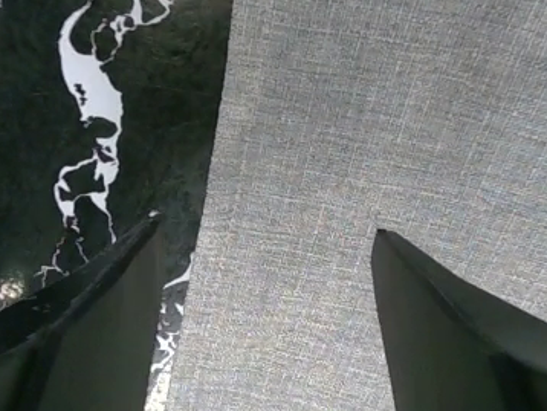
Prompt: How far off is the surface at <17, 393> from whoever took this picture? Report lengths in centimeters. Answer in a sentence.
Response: The depth of the surface at <17, 393> is 6.8 centimeters.

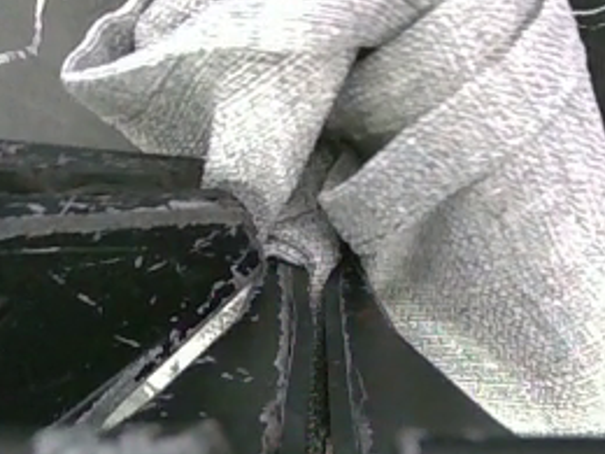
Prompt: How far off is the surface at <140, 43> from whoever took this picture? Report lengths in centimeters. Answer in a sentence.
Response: The depth of the surface at <140, 43> is 12.4 centimeters.

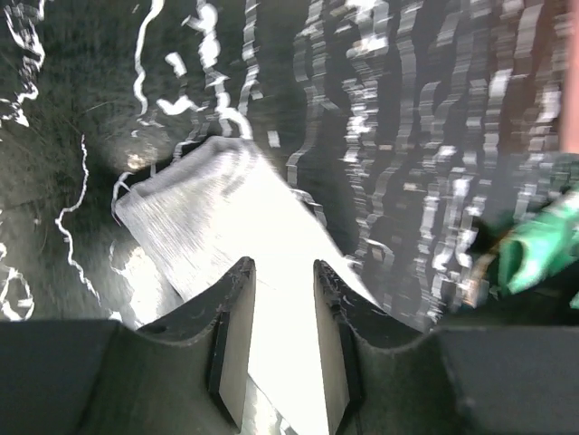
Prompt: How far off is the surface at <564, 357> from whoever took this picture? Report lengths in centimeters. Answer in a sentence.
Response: The depth of the surface at <564, 357> is 3.2 centimeters.

